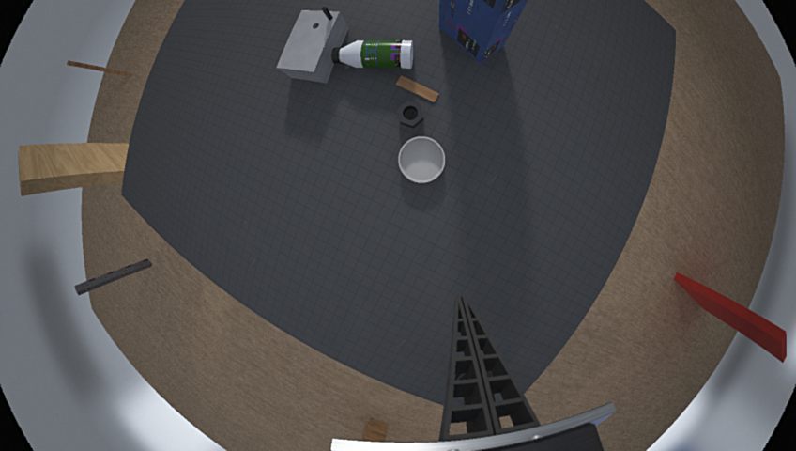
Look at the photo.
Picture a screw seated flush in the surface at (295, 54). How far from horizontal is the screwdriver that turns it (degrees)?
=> 90
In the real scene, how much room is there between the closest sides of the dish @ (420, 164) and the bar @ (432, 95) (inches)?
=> 2.6
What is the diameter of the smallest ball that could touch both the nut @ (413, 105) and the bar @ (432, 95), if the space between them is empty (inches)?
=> 0.7
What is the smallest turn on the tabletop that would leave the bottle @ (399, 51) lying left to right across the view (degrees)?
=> 5
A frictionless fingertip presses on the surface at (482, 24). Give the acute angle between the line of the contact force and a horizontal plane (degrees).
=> 0
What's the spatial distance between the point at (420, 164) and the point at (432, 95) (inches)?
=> 4.7
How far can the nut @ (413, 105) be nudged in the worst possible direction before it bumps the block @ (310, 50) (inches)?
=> 5.7
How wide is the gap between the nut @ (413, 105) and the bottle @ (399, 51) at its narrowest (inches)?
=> 2.3
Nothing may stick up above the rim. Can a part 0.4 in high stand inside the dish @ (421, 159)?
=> yes
